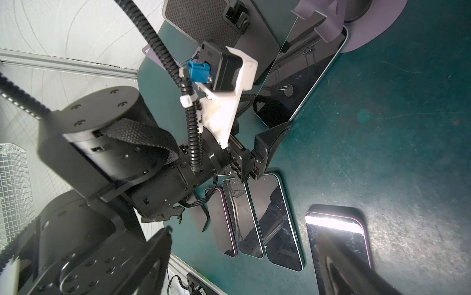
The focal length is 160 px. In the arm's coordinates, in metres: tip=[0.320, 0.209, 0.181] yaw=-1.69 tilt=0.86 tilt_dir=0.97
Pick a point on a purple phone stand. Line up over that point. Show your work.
Purple phone stand: at (326, 25)
Spot straight below the gripper: (335, 174)
Offset right in the image ≈ 0.002 m
Offset up in the image ≈ 0.143 m
Image right, in the arm's axes = (cos(yaw), sin(yaw)) = (cos(-1.69), sin(-1.69)) = (-0.119, -0.993)
Image up, in the arm's axes = (-sin(yaw), cos(yaw)) = (0.993, -0.119)
Move = offset right × image right + offset up × image up = 0.002 × (-0.119, -0.993) + 0.143 × (0.993, -0.119) = (0.142, -0.019) m
New position = tip + move = (0.320, 0.209) + (0.142, -0.019) = (0.462, 0.190) m
Length of the move = √(0.142² + (-0.019)²) = 0.143 m
Already lined up (within 0.02 m)? 0.143 ≥ 0.02, so no
